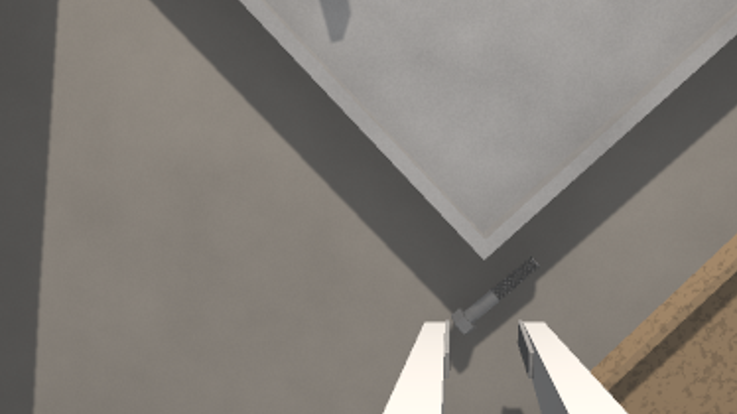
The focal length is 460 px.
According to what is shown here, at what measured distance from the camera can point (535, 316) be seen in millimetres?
153

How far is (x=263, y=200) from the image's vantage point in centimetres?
16.4

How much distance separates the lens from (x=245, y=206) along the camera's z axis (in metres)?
0.17

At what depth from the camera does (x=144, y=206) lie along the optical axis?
17.2 centimetres

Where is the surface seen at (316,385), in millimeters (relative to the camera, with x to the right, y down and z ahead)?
(-17, 63, 171)

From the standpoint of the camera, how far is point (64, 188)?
0.578 ft

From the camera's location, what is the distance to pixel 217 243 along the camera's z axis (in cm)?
16.9

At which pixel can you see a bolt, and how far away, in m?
(491, 298), 0.149 m

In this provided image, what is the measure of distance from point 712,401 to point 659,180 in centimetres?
8.0

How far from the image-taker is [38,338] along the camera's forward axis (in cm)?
18.7

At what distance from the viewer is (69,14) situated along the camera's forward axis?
6.55 inches

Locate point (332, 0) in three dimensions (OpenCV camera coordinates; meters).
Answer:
(-0.010, -0.065, 0.147)
